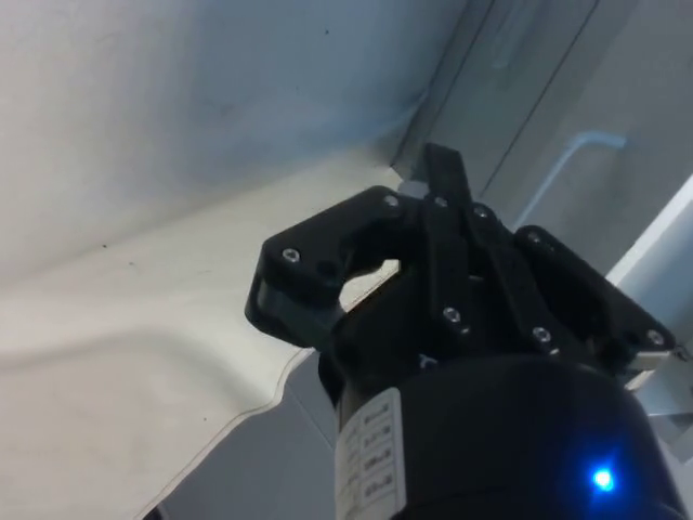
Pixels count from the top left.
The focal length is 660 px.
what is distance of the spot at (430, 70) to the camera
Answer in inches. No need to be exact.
22 in
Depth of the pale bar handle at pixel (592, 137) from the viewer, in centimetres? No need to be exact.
46 cm
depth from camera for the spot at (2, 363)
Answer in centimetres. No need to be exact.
49 cm
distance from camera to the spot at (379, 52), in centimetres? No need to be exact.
50 cm
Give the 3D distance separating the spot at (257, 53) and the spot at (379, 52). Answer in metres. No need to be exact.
0.11 m
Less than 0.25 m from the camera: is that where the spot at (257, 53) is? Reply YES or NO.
NO
